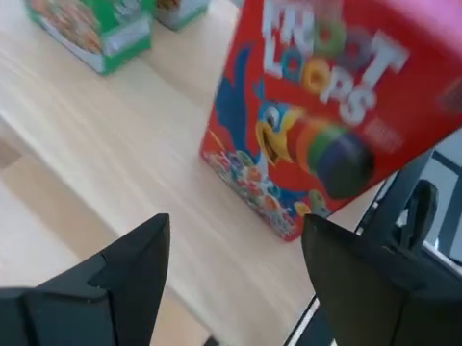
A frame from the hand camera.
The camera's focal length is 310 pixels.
I need to move sideways to line up with the green cereal box seen at (x=100, y=27), and the move is 2.7 inches to the left.
In the pointing direction, the distance still to close between the jaws and the green cereal box seen at (x=100, y=27) is 3.4 inches.
